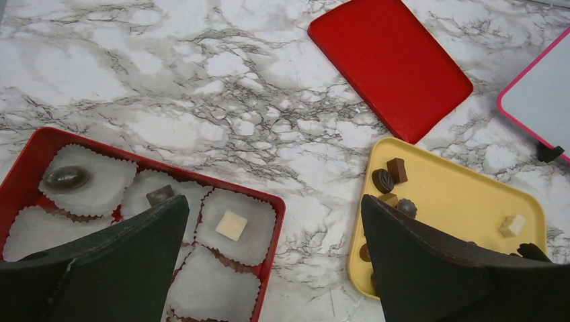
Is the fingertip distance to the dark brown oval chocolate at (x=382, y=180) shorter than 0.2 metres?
nope
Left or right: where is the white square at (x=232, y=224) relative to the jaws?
left
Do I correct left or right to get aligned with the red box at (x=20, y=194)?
left
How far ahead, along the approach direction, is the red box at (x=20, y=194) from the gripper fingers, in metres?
~0.073 metres
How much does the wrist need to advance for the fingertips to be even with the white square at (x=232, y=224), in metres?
~0.076 metres
